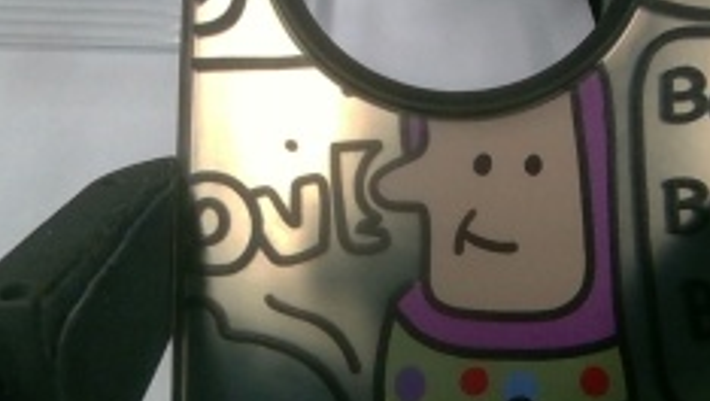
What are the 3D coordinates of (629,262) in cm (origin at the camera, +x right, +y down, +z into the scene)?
(3.6, 0.8, 8.5)

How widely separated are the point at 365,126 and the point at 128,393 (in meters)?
0.04

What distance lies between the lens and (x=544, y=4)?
0.33 metres

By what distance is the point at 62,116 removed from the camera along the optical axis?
27.0 cm

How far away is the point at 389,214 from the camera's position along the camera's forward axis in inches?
3.37

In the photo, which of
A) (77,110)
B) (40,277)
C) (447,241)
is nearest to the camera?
(40,277)

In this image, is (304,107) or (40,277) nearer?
(40,277)

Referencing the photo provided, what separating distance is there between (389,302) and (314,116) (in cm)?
2.6

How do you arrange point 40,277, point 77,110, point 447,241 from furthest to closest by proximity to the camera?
point 77,110
point 447,241
point 40,277

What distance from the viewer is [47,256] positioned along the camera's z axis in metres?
0.07

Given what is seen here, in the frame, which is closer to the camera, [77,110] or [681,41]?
[681,41]

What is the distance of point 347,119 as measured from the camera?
0.284 feet

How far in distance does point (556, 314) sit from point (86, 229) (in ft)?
0.19

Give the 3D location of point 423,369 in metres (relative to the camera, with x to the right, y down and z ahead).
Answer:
(0.009, 0.021, 0.085)

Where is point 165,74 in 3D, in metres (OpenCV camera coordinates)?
(-0.082, -0.055, 0.286)

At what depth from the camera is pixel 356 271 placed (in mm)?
85

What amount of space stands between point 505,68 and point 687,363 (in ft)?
0.74

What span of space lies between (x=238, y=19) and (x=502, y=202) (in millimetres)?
43

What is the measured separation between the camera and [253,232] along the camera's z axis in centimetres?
8.6

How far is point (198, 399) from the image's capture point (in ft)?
0.28

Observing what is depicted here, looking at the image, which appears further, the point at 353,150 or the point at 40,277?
the point at 353,150

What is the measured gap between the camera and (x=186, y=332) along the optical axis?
8.6 centimetres
